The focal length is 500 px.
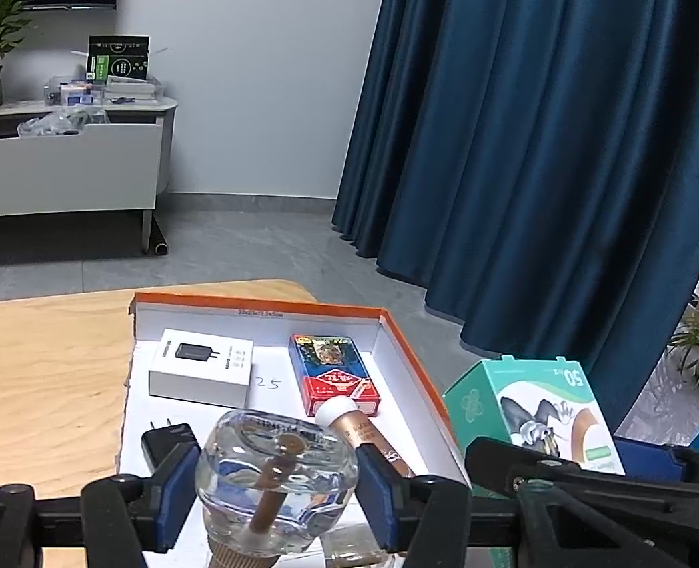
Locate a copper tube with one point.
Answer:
(362, 434)

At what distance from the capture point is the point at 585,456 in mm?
183

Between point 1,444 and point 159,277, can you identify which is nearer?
point 1,444

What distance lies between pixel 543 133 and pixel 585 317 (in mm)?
440

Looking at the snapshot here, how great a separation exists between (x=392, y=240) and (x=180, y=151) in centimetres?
80.7

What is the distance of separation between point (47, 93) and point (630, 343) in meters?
1.606

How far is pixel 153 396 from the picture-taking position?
35.1 centimetres

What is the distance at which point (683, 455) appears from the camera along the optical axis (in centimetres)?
16.9

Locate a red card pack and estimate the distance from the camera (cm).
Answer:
(333, 379), 39.6 cm

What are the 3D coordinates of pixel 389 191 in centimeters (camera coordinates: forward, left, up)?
(166.2, -13.7, 31.2)

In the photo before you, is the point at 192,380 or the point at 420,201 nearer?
the point at 192,380

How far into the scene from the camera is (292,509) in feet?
0.389

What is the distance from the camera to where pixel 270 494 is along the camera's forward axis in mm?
117

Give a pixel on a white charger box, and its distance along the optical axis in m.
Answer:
[203, 367], 0.357 m

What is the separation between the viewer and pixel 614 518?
0.316ft

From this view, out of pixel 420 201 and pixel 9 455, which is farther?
pixel 420 201

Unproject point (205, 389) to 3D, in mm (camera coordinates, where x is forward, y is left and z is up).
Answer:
(353, 106, -78)

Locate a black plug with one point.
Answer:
[163, 443]

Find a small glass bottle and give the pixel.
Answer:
[357, 558]

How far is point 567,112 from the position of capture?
1049mm

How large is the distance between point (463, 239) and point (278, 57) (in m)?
0.909

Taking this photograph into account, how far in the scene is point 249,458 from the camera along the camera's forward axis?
0.126 meters

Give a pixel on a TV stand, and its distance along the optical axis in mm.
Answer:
(39,174), 1049 mm
